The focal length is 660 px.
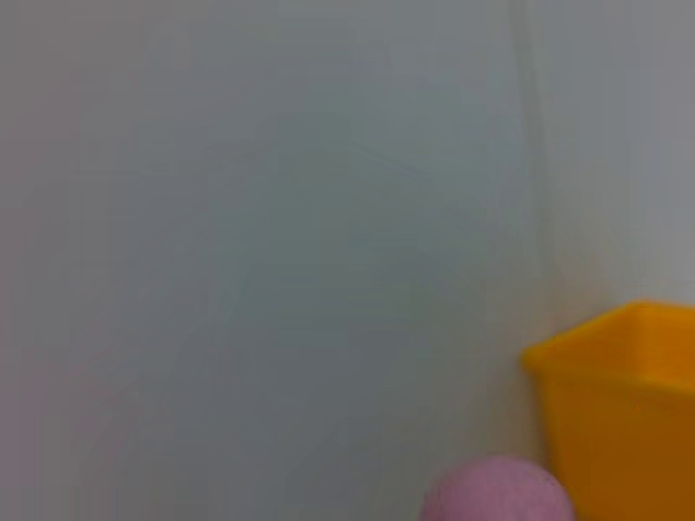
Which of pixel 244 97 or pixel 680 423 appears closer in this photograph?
pixel 244 97

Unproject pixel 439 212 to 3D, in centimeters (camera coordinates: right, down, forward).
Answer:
(6.0, -3.1, 39.8)

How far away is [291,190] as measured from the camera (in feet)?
1.071

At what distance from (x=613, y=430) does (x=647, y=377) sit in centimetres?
12.8

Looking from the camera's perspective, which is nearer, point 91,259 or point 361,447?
point 91,259

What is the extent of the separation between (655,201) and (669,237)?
44 mm

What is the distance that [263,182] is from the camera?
1.035 feet

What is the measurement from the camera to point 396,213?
1.226ft

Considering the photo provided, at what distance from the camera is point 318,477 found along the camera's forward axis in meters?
0.336

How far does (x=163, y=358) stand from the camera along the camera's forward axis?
28.4 centimetres

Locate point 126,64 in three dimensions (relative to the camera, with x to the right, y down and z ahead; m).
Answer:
(-0.087, -0.081, 0.273)

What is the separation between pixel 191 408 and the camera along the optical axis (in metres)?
0.293

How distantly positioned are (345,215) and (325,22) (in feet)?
0.328

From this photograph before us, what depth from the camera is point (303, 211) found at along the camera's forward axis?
331 millimetres

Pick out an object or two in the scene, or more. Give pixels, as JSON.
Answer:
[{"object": "peach", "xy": [496, 492]}]

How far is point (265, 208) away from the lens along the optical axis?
31.6 cm

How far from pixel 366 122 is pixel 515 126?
141 mm
